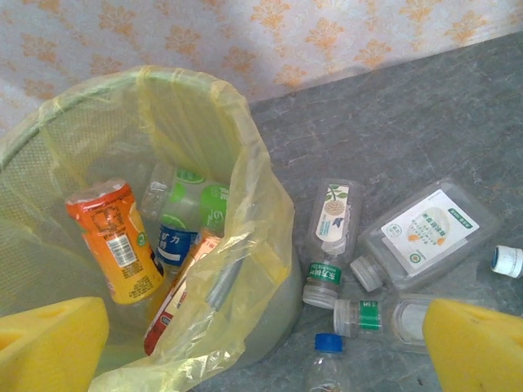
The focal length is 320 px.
If the blue-capped bottle at (x=328, y=375) is tapped gently on its right side as the camera sees it, so it shifts a bit, are the white cap at (x=507, y=260) and the blue-capped bottle at (x=328, y=375) further apart or closer together afterwards?
Answer: further apart
If a box is put right beside the white cap at (x=507, y=260) on its left-hand side in the picture, is it horizontally closer to the blue-capped bottle at (x=328, y=375) than the white cap at (x=507, y=260) is?
Answer: yes
Viewed upside down, would the white cap at (x=507, y=260) look lower in the photo than the blue-capped bottle at (x=328, y=375)?
Answer: yes
